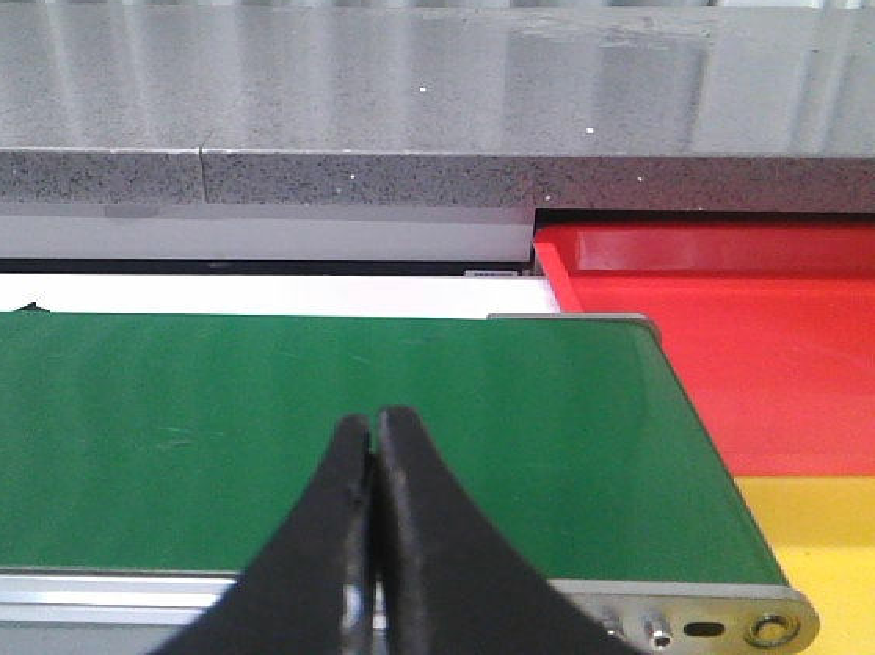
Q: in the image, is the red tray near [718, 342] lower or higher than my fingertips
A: higher
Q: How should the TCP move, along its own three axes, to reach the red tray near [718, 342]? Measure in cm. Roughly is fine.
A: right by 20 cm, down by 14 cm, forward by 32 cm
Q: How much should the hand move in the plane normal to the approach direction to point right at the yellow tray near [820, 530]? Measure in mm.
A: right by 185 mm, down by 149 mm
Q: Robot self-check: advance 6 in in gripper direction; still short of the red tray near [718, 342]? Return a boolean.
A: true
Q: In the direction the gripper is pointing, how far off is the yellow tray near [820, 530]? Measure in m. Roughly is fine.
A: 0.17 m
